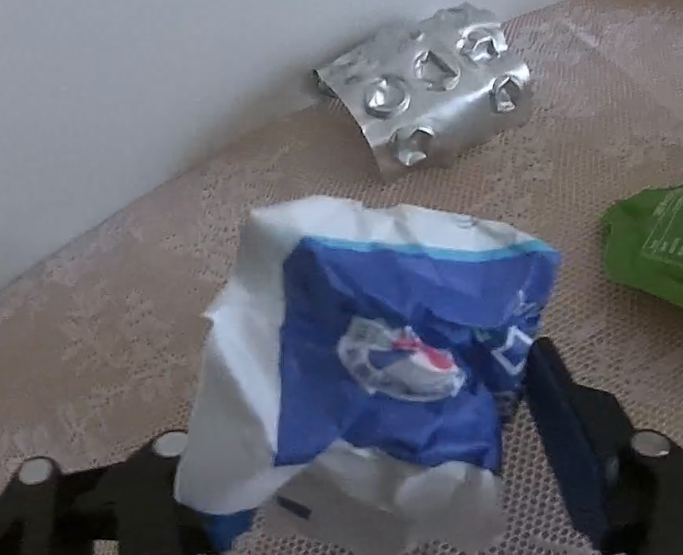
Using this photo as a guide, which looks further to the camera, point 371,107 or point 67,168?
point 67,168

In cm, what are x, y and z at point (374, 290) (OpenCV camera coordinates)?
(0.5, 0.2, 8.0)

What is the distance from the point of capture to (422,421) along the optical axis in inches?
3.14

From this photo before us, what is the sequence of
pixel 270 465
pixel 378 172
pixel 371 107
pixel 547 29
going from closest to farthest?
pixel 270 465
pixel 371 107
pixel 378 172
pixel 547 29

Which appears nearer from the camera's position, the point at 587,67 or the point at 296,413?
the point at 296,413

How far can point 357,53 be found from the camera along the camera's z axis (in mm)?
192

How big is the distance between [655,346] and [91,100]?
0.228 metres

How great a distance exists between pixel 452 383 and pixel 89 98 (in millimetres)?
181

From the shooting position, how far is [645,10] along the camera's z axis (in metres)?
0.205

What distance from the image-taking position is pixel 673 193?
13.0 centimetres

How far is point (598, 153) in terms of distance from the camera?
0.553ft

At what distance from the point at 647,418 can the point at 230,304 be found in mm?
118

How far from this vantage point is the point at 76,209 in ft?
0.693

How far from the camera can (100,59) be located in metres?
0.165

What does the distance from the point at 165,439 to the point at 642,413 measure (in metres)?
0.125

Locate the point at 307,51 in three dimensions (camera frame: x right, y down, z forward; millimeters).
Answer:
(-17, -98, 198)

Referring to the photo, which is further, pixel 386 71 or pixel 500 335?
pixel 386 71

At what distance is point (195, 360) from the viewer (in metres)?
0.169

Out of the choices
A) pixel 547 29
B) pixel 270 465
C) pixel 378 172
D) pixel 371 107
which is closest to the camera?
pixel 270 465

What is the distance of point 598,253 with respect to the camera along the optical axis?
14.9 centimetres

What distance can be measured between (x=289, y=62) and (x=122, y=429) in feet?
0.539

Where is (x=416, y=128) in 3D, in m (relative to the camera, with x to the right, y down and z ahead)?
(0.026, -0.053, 0.169)

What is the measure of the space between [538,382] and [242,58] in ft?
0.559
